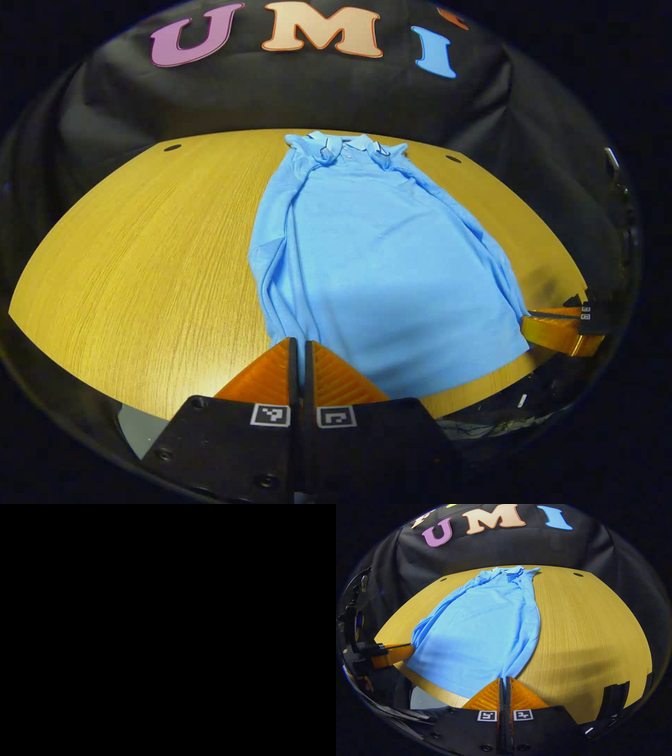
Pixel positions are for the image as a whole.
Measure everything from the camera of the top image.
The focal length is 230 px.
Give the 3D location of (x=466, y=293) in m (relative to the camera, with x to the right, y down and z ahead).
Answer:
(0.131, 0.045, 0.192)

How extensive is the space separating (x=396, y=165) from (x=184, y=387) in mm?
449

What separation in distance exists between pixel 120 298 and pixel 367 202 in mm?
305

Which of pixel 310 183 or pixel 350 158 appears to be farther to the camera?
pixel 350 158

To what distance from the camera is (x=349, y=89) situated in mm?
481

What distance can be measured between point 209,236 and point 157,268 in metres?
0.07

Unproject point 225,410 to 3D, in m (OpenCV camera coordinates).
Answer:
(-0.037, 0.066, 0.054)

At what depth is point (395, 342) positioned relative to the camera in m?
0.15

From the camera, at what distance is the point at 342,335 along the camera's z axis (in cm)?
15.4

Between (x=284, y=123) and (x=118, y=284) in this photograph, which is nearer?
(x=118, y=284)

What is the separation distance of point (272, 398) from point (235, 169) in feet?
1.19

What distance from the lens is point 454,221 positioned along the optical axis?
0.28 m

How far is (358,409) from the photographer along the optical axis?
6.4cm

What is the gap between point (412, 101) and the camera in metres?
0.52

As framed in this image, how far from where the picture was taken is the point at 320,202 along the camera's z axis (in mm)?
268

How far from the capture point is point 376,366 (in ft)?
0.46

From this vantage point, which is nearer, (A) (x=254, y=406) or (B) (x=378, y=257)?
(A) (x=254, y=406)
